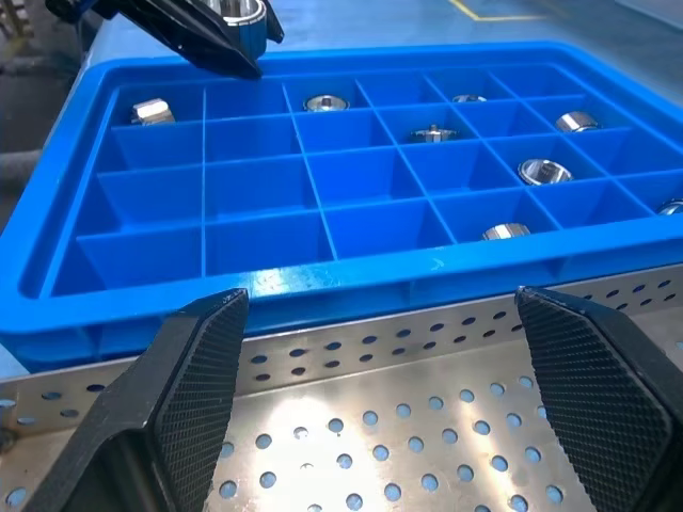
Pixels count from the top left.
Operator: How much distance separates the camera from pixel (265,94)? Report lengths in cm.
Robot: 30.1 centimeters.
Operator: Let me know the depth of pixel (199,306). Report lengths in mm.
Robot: 86 millimeters.
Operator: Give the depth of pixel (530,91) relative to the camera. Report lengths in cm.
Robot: 34.2 centimeters.
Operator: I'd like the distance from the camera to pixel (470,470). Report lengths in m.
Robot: 0.165 meters.
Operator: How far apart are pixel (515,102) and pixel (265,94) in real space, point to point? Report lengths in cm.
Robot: 18.0 centimeters.
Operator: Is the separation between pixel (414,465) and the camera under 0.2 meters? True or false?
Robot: True.
